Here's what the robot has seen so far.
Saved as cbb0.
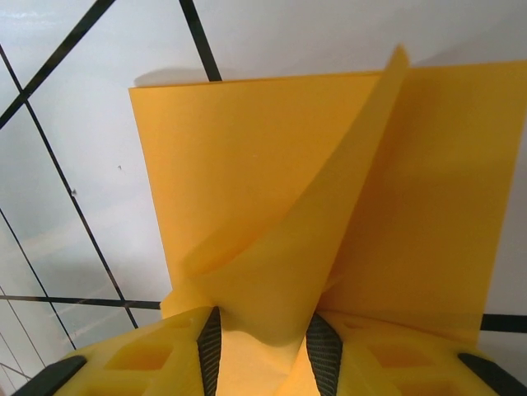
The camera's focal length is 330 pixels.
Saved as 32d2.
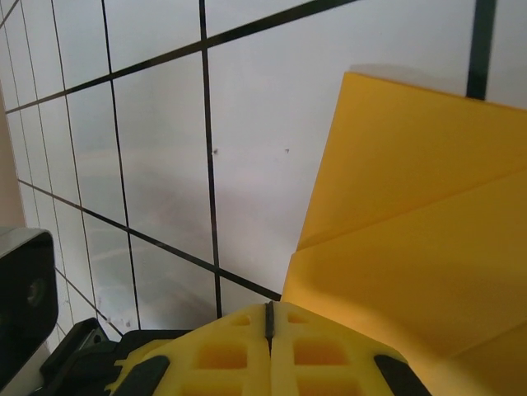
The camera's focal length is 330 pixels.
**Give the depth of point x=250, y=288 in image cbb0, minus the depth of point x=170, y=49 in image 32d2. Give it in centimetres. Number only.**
-6.1

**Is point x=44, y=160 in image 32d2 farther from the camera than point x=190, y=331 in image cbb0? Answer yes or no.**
yes

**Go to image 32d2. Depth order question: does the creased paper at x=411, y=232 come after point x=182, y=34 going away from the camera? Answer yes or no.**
no

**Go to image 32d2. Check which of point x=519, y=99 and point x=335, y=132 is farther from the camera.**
point x=335, y=132

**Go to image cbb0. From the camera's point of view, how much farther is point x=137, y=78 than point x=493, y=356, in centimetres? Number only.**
2.7

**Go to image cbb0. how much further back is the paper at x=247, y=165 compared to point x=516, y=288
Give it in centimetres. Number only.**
2.3

